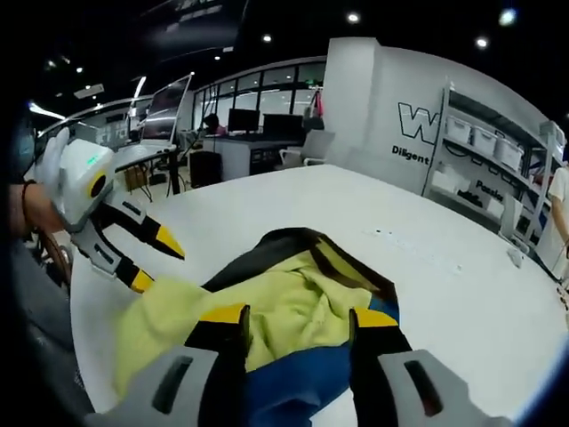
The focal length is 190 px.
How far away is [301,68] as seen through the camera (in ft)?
9.435

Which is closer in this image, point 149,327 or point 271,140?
point 149,327

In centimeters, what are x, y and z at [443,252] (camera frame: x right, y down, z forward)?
(36.0, 7.2, 35.1)

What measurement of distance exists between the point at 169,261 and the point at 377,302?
0.300m

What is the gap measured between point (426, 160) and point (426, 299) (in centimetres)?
244.1

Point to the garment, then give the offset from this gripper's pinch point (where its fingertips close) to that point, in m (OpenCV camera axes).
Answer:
(293, 302), offset (-0.013, 0.040, 0.084)

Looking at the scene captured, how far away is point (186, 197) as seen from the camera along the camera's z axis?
44.6 centimetres

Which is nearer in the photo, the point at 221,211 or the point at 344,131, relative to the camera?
the point at 221,211

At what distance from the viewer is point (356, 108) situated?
6.666 ft

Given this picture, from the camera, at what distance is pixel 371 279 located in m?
0.230

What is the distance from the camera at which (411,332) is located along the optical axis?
176 millimetres

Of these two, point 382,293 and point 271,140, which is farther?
point 271,140

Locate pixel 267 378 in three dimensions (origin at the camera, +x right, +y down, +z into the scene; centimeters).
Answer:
(-2.4, 13.3, 11.8)

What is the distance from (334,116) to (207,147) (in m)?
1.881

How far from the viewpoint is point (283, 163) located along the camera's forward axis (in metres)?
2.308

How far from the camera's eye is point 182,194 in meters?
0.458

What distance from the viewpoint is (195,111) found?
4.726 m

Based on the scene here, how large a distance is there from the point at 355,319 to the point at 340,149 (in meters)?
2.567
